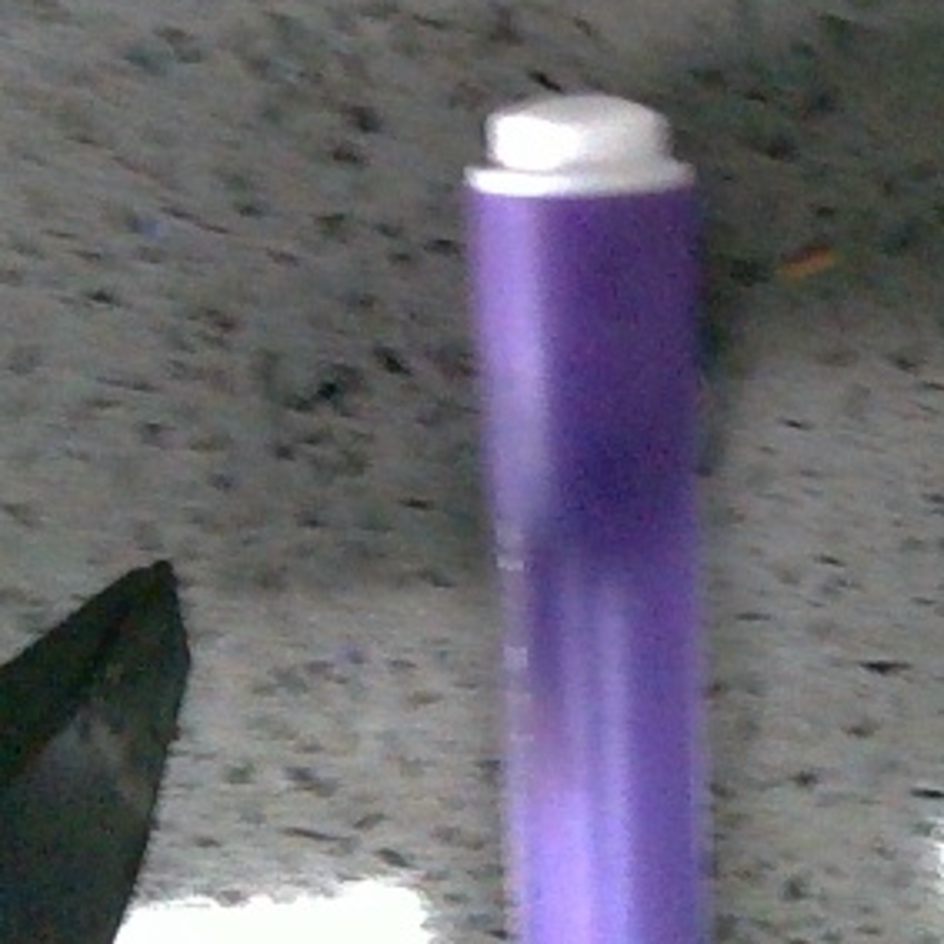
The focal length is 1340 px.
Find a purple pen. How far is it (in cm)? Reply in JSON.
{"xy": [582, 208], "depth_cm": 9.0}
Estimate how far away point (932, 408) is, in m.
0.103
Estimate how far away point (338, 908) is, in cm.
11.5
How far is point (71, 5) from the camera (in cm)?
9.9
